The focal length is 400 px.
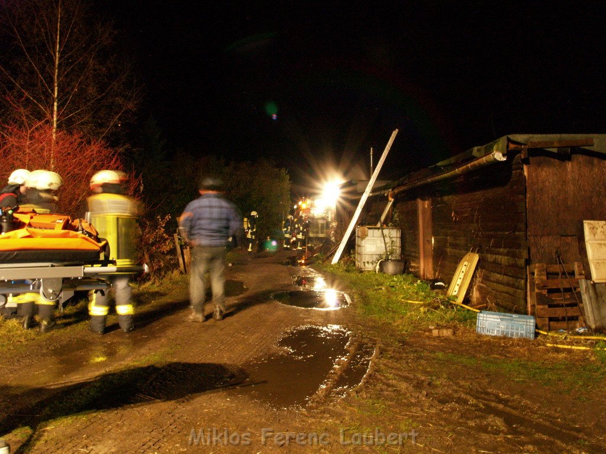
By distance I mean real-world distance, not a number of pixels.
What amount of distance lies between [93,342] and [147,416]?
7.87 ft

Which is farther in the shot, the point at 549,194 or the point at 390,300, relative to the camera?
the point at 390,300

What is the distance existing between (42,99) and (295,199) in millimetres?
37568

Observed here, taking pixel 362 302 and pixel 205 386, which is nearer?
pixel 205 386

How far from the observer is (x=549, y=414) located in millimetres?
3564

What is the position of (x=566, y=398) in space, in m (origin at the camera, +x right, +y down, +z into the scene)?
(2.55, 1.67, 3.88)

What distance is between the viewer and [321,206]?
2519cm

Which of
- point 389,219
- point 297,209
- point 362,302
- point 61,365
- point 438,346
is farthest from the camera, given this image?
point 297,209

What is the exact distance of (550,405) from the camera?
12.2 ft

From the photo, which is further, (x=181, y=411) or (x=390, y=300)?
(x=390, y=300)

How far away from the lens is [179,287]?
9.47m

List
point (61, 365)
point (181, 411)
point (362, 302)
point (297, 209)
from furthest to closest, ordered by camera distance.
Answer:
1. point (297, 209)
2. point (362, 302)
3. point (61, 365)
4. point (181, 411)

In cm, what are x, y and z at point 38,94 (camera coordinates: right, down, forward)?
(-666, -333, 1005)

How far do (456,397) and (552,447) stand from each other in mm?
897

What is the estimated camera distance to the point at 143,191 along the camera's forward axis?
11.3 m

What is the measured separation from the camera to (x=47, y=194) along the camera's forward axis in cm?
520

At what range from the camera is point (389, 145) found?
537 inches

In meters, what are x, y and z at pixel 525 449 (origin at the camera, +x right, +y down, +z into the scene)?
(1.67, 1.67, 3.00)

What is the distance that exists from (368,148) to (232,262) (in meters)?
7.92

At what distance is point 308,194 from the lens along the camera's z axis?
28.5m

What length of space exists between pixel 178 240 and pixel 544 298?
29.4 ft

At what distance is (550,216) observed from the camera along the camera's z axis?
6.37 meters

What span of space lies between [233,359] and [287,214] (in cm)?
3077
